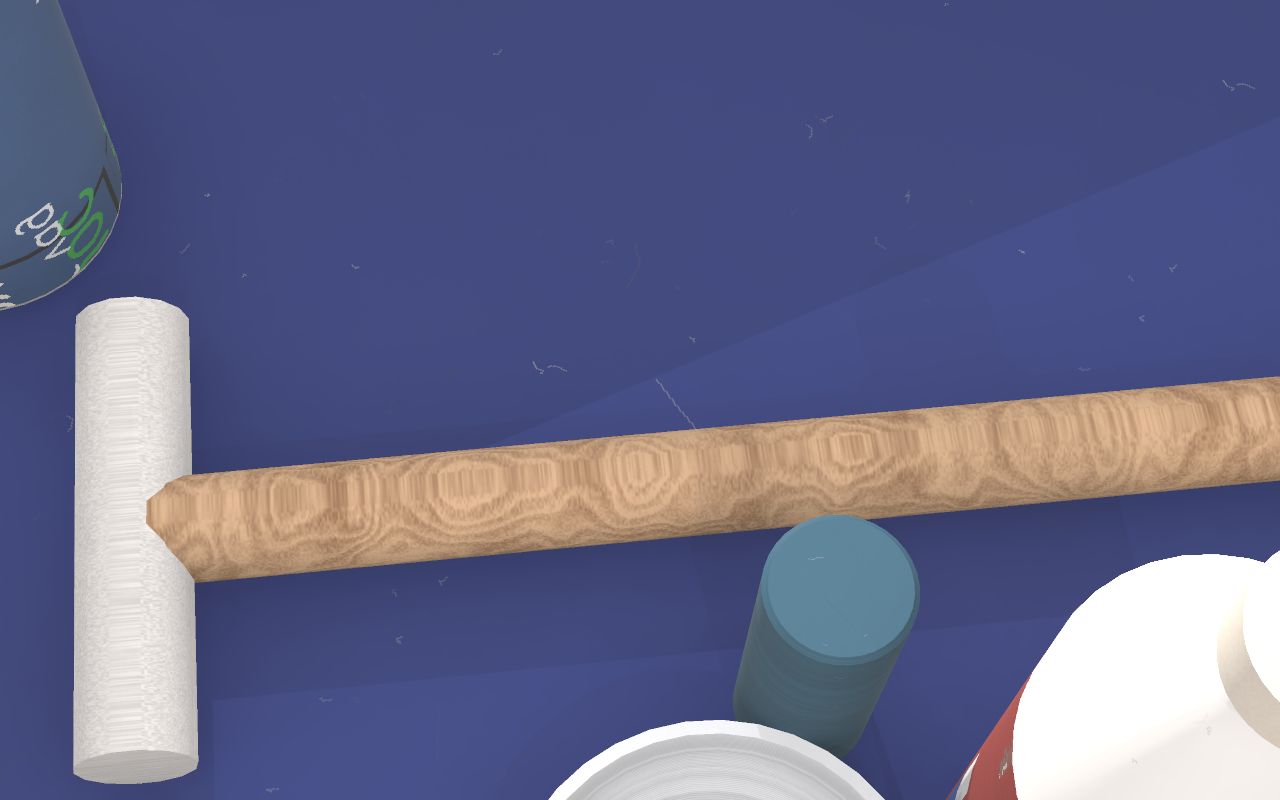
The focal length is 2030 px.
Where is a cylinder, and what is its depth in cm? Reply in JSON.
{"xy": [826, 630], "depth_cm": 39.3}
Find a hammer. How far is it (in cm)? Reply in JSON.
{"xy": [534, 500], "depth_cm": 46.3}
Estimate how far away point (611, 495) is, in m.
0.465
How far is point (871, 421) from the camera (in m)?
0.475
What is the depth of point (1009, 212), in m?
0.527
